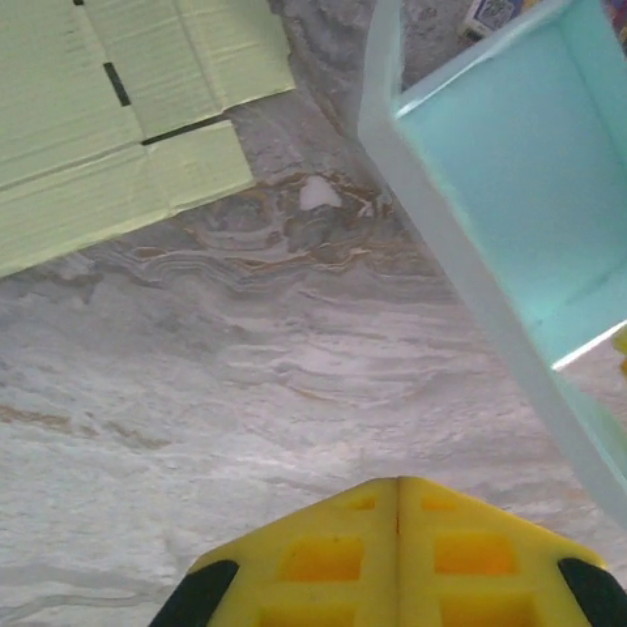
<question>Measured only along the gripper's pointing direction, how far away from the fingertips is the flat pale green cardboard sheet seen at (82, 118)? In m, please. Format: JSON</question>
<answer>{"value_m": 0.189}</answer>
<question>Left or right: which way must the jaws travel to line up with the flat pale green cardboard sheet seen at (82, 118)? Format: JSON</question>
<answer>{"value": "left"}</answer>
